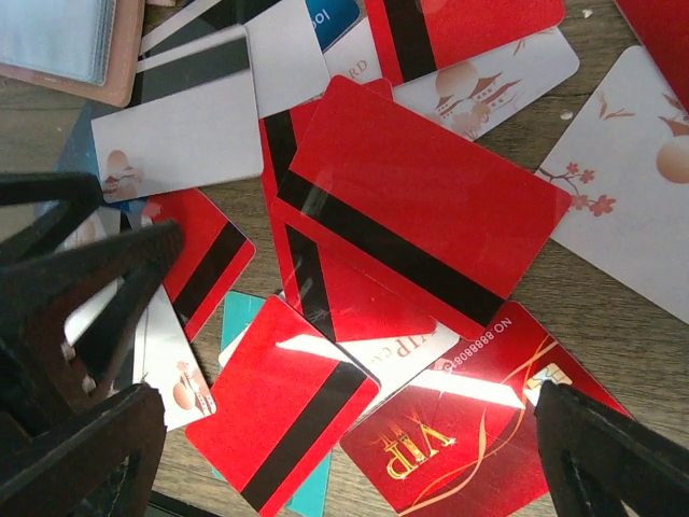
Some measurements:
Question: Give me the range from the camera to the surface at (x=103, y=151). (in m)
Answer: 0.185 meters

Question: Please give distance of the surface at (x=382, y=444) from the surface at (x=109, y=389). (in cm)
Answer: 10.1 centimeters

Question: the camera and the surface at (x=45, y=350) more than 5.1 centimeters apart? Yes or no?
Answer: yes

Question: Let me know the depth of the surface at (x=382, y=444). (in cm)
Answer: 15.3 centimeters

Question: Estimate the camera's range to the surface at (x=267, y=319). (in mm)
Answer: 163 millimeters

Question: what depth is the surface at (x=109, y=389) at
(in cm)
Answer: 15.0 centimeters

